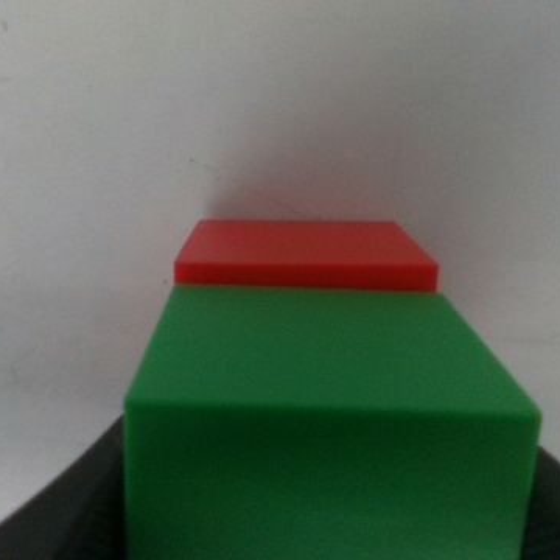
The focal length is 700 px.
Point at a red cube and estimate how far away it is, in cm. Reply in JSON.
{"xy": [307, 254], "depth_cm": 14.3}
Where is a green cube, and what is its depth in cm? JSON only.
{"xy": [333, 420], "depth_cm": 9.0}
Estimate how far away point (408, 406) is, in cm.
9.1
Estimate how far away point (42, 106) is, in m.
0.167
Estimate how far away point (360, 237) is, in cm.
15.6
